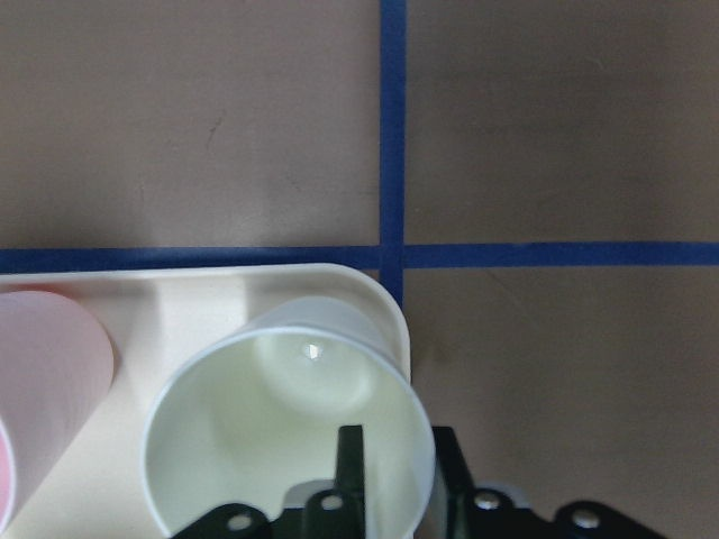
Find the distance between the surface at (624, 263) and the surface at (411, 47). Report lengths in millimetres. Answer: 122 millimetres
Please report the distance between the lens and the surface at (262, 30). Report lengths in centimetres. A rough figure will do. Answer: 20 centimetres
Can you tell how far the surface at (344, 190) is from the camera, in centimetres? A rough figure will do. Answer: 21 centimetres
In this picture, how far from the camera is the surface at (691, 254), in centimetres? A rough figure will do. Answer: 21 centimetres
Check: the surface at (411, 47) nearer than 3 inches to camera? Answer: no
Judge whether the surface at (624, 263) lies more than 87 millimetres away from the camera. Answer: yes
